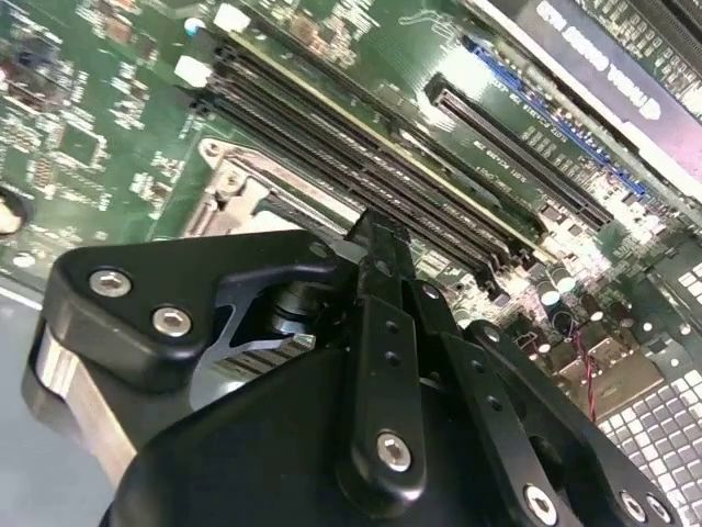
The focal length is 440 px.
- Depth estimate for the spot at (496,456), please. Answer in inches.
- Looks like 2.8 in.
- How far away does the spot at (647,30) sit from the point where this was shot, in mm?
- The depth is 145 mm.
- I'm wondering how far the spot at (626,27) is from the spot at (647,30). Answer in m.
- Around 0.007 m.
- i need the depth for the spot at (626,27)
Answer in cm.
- The depth is 14.5 cm.
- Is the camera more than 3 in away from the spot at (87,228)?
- Yes
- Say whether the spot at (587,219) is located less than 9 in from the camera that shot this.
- Yes
